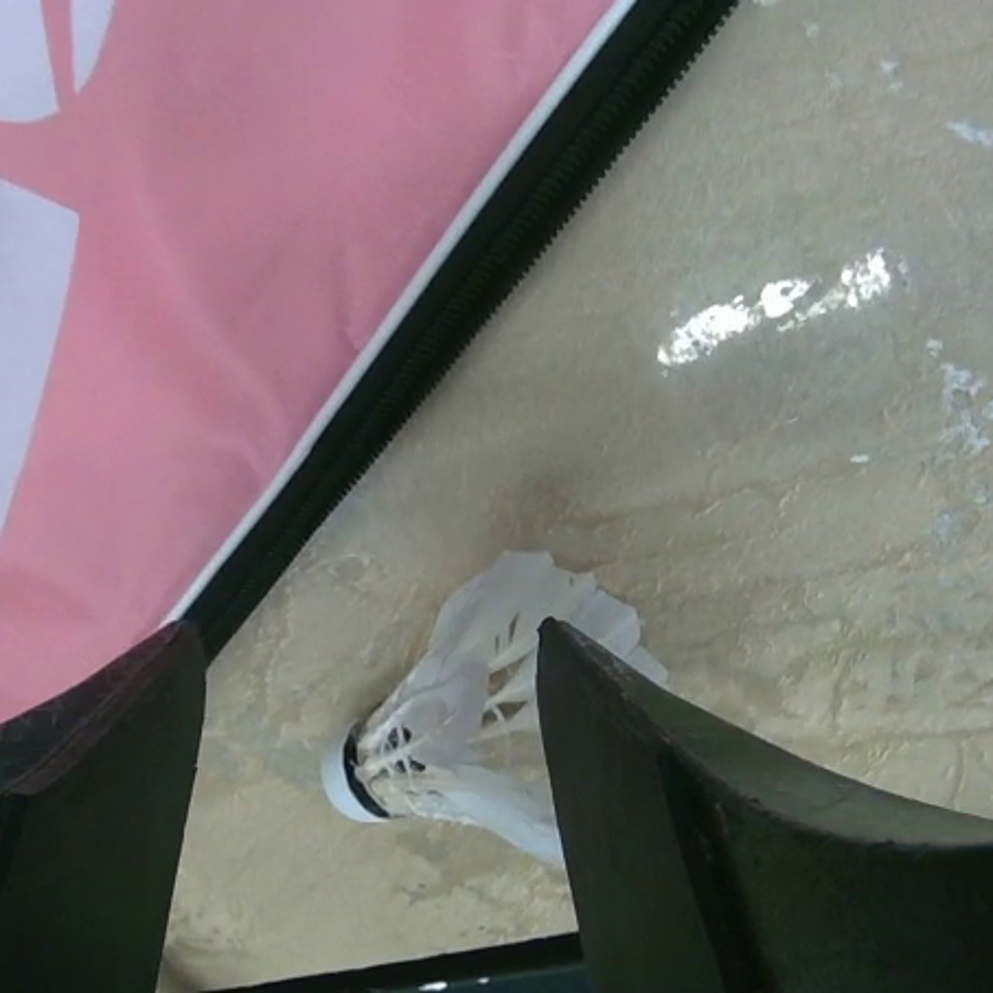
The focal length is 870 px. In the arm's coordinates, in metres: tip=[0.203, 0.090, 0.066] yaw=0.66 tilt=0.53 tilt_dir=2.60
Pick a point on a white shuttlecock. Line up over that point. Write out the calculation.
White shuttlecock: at (411, 759)
Where the gripper would land: (421, 523)
Offset right in the image ≈ 0.006 m
Offset up in the image ≈ -0.038 m
Image right, in the arm's axes = (cos(yaw), sin(yaw)) = (cos(0.66), sin(0.66)) = (0.790, 0.613)
Image up, in the arm's axes = (-sin(yaw), cos(yaw)) = (-0.613, 0.790)
Move = offset right · image right + offset up · image up = 0.006 · (0.790, 0.613) + (-0.038) · (-0.613, 0.790) = (0.028, -0.026) m
Goal = tip + move = (0.203, 0.090) + (0.028, -0.026) = (0.231, 0.064) m
Distance to move = √(0.028² + (-0.026)²) = 0.038 m
Lined up before the move (within 0.02 m)? 0.038 ≥ 0.02, so no
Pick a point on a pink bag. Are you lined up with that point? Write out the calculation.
Pink bag: at (36, 281)
Where the gripper would land: (421, 523)
Offset right in the image ≈ -0.075 m
Offset up in the image ≈ 0.055 m
Image right, in the arm's axes = (cos(yaw), sin(yaw)) = (cos(0.66), sin(0.66)) = (0.790, 0.613)
Image up, in the arm's axes = (-sin(yaw), cos(yaw)) = (-0.613, 0.790)
Move = offset right · image right + offset up · image up = -0.075 · (0.790, 0.613) + 0.055 · (-0.613, 0.790) = (-0.093, -0.003) m
Goal = tip + move = (0.203, 0.090) + (-0.093, -0.003) = (0.110, 0.087) m
Distance to move = √((-0.093)² + (-0.003)²) = 0.093 m
Lined up (within 0.02 m)? 0.093 ≥ 0.02, so no
